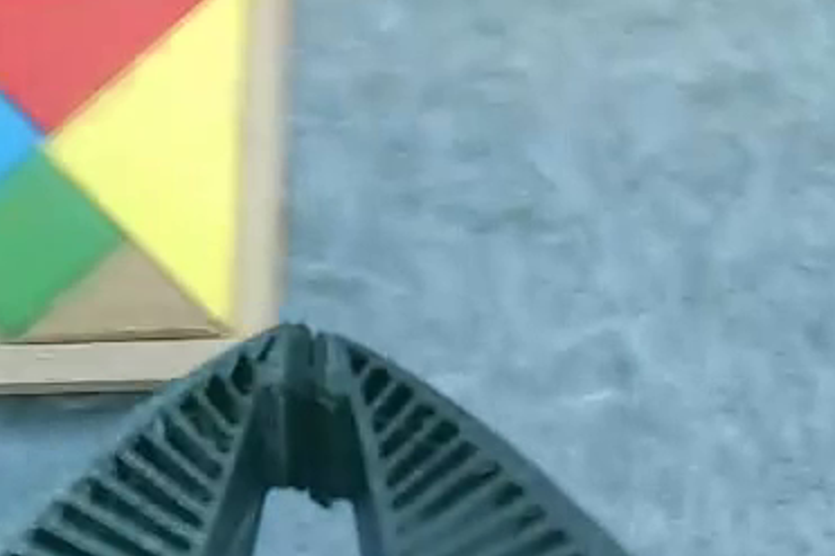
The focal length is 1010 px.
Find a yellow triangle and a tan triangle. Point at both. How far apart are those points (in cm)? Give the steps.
Yellow triangle: at (154, 145), depth ≈ 24.6 cm
Tan triangle: at (129, 298), depth ≈ 23.0 cm
Gap across the image ≈ 3.5 cm
Depth gap = 24.6 − 23.0 = 1.6 cm
Total distance = √(gap across the image² + depth gap²) = √(3.5² + 1.6²) = 3.8 cm
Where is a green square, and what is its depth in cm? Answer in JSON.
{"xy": [32, 235], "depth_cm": 23.9}
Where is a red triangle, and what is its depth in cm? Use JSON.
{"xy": [48, 39], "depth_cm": 26.5}
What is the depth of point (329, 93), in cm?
25.8
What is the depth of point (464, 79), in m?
0.255
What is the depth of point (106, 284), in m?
0.232
